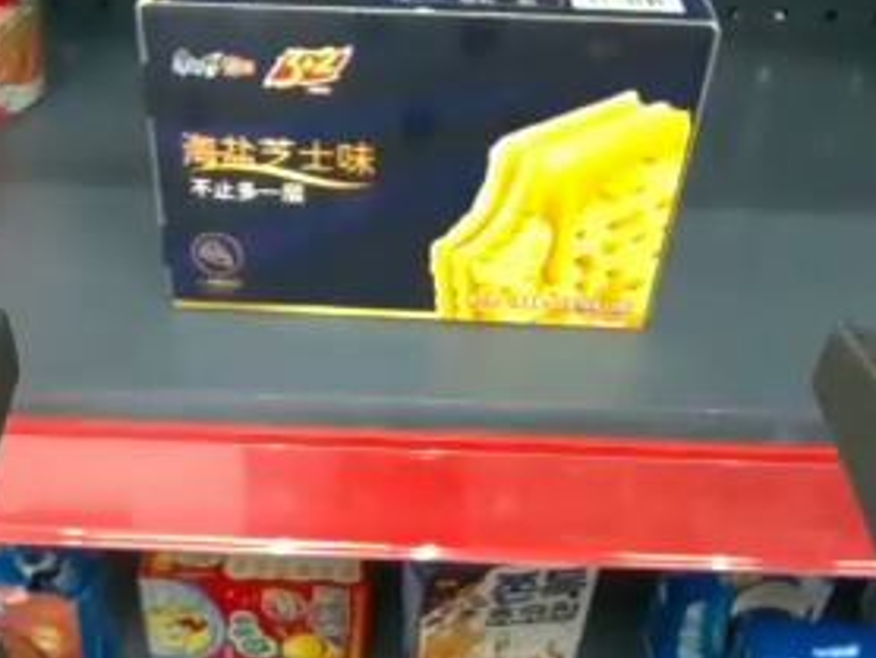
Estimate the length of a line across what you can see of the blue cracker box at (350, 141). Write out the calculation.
Real size ≈ 14.6 cm
Edges: (149, 131), (687, 158)
Apparent size = √((687 - 149)² + (158 - 131)²) = 539 px
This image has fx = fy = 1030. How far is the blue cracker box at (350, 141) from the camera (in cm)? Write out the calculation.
Depth = focal length × real size / apparent size = 1030 × 14.6 / 539 = 27.9 cm
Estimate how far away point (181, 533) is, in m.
0.293
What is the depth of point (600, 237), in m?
0.288
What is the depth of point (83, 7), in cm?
49.3
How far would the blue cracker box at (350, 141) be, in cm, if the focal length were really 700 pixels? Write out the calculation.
Depth = focal length × real size / apparent size = 700 × 14.6 / 539 = 19.0 cm
